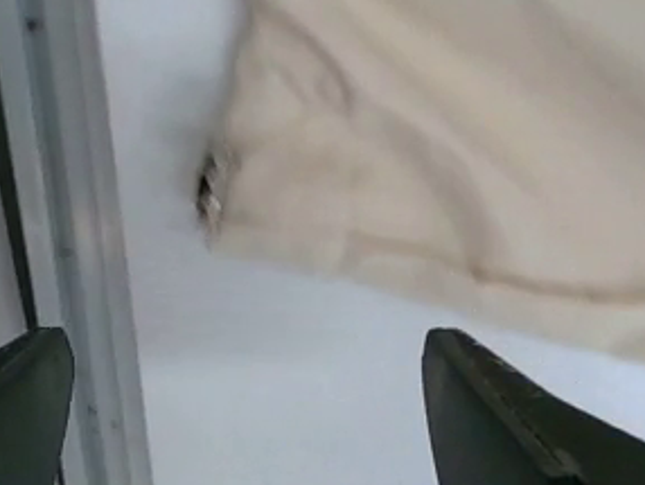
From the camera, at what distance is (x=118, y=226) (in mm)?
263

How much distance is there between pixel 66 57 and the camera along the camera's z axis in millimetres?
257

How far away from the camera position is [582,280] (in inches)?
10.24

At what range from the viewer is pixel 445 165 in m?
0.247

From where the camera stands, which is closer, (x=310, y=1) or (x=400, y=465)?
(x=310, y=1)

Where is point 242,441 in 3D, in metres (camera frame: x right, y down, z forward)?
(-0.027, 0.067, 0.295)

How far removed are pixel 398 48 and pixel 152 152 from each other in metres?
0.075

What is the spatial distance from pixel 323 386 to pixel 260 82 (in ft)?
0.333

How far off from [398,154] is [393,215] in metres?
0.019

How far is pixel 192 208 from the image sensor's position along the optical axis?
258mm

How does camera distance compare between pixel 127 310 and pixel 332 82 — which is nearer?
pixel 332 82

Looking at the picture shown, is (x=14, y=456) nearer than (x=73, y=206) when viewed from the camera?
Yes

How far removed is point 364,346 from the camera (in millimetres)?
275

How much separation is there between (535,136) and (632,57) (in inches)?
1.22

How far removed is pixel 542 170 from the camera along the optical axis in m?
0.246

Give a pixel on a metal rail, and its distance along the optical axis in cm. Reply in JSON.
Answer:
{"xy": [50, 150], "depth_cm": 27.9}

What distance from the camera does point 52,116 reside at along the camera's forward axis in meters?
0.271

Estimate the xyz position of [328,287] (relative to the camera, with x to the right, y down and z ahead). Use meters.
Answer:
(0.001, 0.014, 0.267)
